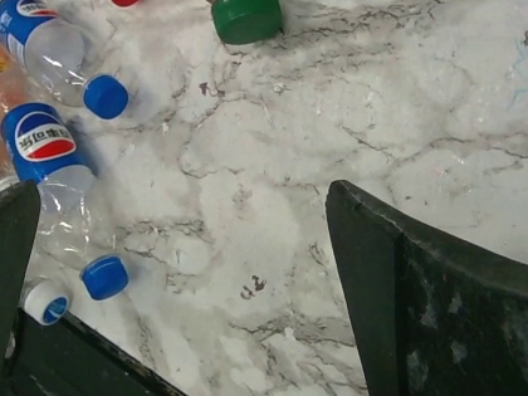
**If this image were a map with north pointing down, which of the blue cap at x=104, y=275 or the blue-capped bottle at x=60, y=55 would lie further north?**
The blue cap

**With the least rotation, the arm should get the blue-capped bottle at x=60, y=55 off the edge of the image. Should the camera yaw right or left?**
Right

